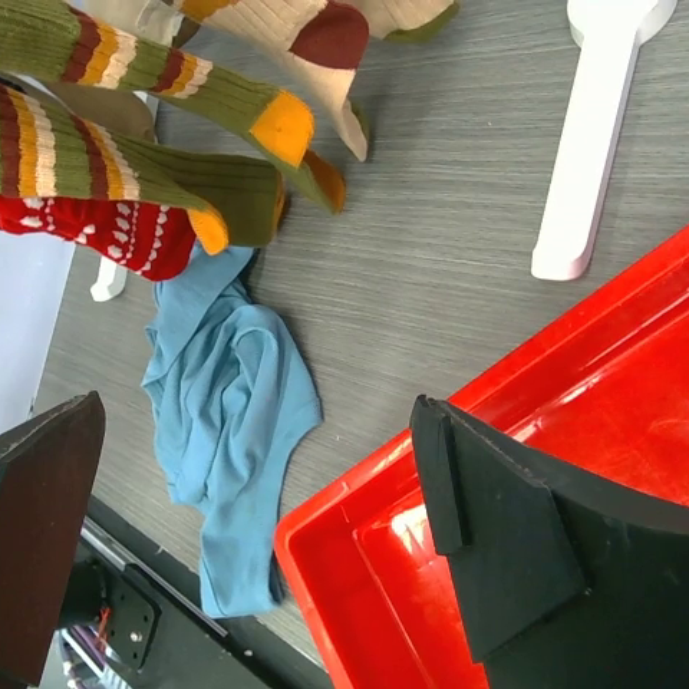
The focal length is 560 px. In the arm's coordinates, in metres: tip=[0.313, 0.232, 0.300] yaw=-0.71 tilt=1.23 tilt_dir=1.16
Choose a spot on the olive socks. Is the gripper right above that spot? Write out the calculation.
Olive socks: at (79, 160)
Where the gripper would land: (539, 454)
Gap right in the picture ≈ -0.163 m
Gap up in the picture ≈ 0.158 m
Picture right, in the arm's axes = (cos(yaw), sin(yaw)) = (cos(-0.71), sin(-0.71)) = (0.758, -0.652)
Picture up, in the arm's axes = (-sin(yaw), cos(yaw)) = (0.652, 0.758)
Move = gap right × picture right + gap up × picture up = -0.163 × (0.758, -0.652) + 0.158 × (0.652, 0.758) = (-0.021, 0.226) m
Target = tip + move = (0.313, 0.232) + (-0.021, 0.226) = (0.292, 0.458) m
Length of the move = √((-0.021)² + 0.226²) = 0.227 m
Lined up (within 0.02 m)? 0.227 ≥ 0.02, so no
